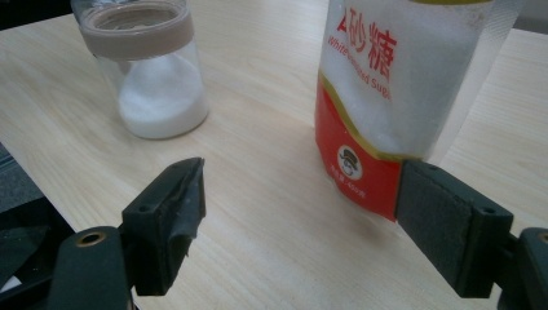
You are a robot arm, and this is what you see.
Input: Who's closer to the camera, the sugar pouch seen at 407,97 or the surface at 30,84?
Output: sugar pouch seen at 407,97
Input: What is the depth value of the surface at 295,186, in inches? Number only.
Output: 8.2
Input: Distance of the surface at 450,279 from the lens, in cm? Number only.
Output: 7.6
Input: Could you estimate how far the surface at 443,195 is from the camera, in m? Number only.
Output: 0.079
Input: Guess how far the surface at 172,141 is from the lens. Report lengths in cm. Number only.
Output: 24.7
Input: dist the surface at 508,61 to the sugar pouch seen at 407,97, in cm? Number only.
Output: 33.5
